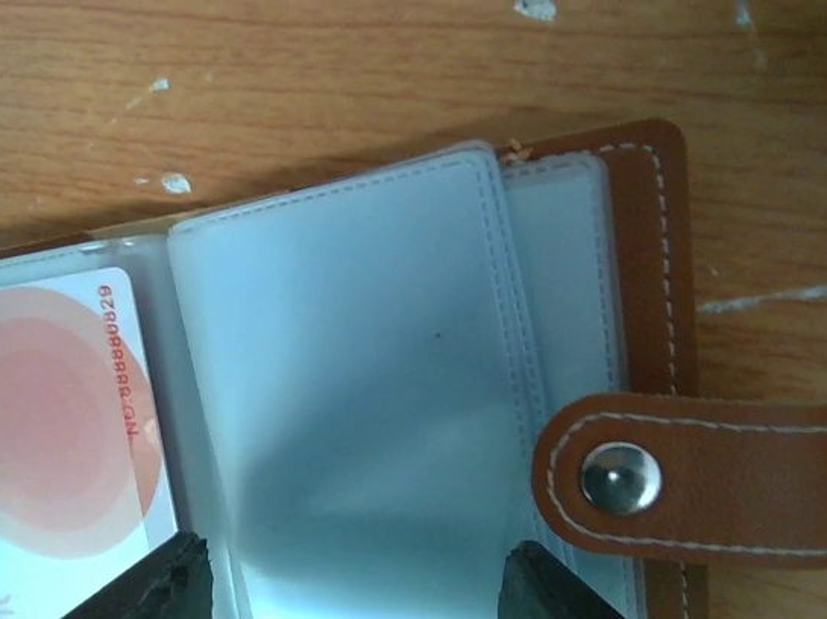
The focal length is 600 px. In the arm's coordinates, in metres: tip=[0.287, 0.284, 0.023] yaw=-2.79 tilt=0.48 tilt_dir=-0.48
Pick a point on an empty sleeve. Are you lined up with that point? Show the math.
Empty sleeve: pixel (355, 395)
Spot straight below the gripper: (368, 557)
Error right in the image ≈ -0.002 m
Error up in the image ≈ 0.027 m
Image right, in the arm's axes = (cos(yaw), sin(yaw)) = (cos(-2.79), sin(-2.79)) = (-0.939, -0.344)
Image up, in the arm's axes = (-sin(yaw), cos(yaw)) = (0.344, -0.939)
Move = error right × image right + error up × image up = -0.002 × (-0.939, -0.344) + 0.027 × (0.344, -0.939) = (0.011, -0.025) m
Goal = tip + move = (0.287, 0.284) + (0.011, -0.025) = (0.298, 0.259) m
Length of the move = √(0.011² + (-0.025)²) = 0.027 m
Lined up (within 0.02 m)? 0.027 ≥ 0.02, so no
